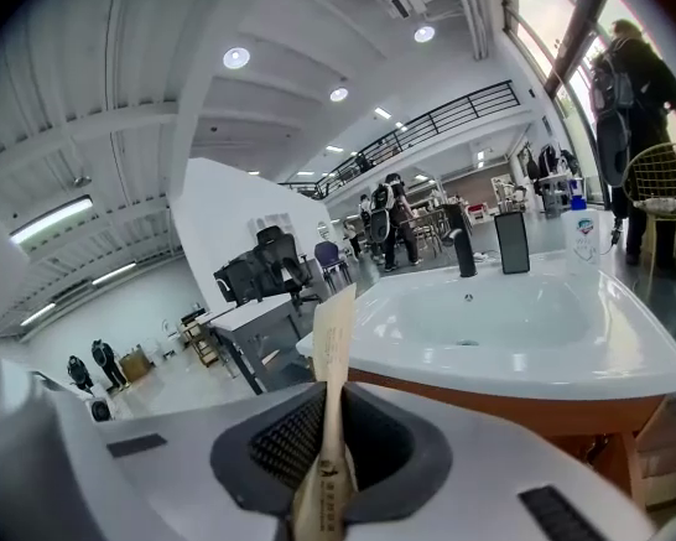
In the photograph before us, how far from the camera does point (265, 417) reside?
6.1 centimetres

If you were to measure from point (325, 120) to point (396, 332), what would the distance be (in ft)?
26.156

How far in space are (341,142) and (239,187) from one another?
538.9 centimetres

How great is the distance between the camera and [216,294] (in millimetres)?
2499

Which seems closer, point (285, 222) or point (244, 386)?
point (244, 386)

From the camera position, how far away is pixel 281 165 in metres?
7.389

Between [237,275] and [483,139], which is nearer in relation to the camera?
[237,275]

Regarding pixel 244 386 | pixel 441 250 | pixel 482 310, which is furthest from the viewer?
pixel 441 250

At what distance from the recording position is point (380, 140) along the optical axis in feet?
18.895

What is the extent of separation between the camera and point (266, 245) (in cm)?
210.9

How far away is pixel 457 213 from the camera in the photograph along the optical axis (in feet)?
1.252

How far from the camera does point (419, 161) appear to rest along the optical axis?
4.987 meters

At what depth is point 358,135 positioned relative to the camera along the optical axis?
6.798 metres

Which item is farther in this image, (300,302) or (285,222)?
(285,222)

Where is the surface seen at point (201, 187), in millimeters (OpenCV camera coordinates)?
(-2606, -1652, 3044)

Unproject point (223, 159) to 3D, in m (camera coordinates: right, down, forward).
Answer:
(-4.189, -4.212, 5.899)

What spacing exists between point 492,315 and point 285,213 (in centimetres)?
470.2

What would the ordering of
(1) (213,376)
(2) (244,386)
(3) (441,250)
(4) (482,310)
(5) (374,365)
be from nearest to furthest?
1. (5) (374,365)
2. (4) (482,310)
3. (2) (244,386)
4. (1) (213,376)
5. (3) (441,250)

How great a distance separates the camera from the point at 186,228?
2.331m

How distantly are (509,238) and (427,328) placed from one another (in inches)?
10.92

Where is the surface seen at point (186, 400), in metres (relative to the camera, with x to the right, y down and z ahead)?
(-1.876, 1.532, 1.585)

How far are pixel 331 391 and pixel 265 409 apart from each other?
0.042 meters

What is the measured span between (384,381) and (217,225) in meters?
3.834
